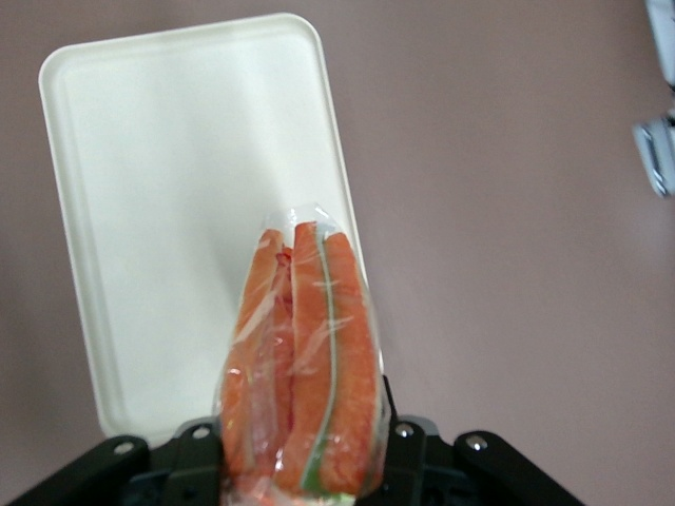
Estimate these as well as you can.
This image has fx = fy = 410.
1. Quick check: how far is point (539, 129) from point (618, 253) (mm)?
154mm
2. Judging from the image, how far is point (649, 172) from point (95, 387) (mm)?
596mm
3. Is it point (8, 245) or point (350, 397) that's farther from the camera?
point (8, 245)
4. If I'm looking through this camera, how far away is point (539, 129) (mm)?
419mm
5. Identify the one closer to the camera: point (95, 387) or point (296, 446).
point (296, 446)
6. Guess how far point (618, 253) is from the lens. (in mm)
420mm
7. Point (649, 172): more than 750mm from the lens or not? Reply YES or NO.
NO
